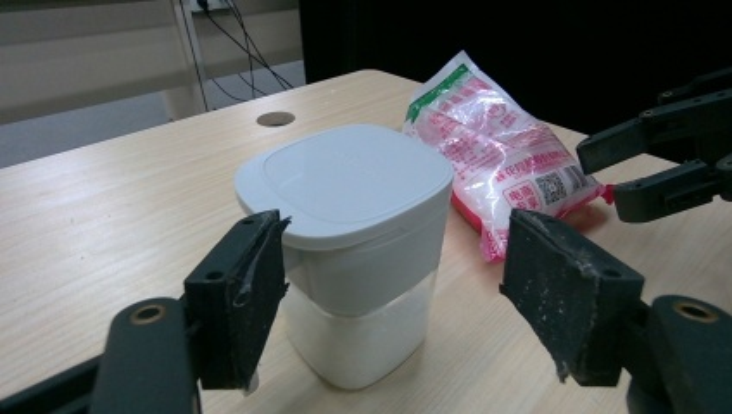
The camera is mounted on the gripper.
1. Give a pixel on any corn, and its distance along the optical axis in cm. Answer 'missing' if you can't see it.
missing
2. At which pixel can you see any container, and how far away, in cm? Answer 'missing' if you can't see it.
349,250, 13.7 centimeters
